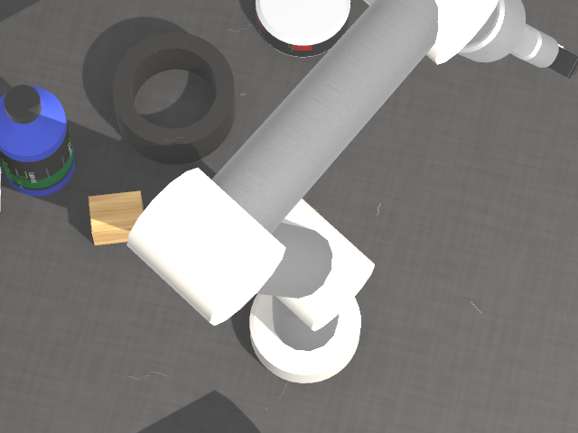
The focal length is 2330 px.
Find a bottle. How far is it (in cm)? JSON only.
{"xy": [34, 141], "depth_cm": 194.4}
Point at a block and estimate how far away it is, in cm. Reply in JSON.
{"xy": [114, 216], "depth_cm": 200.2}
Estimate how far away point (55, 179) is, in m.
2.021
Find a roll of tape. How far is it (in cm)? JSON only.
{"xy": [157, 61], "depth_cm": 206.2}
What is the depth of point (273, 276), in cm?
163.9
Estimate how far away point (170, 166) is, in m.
2.056
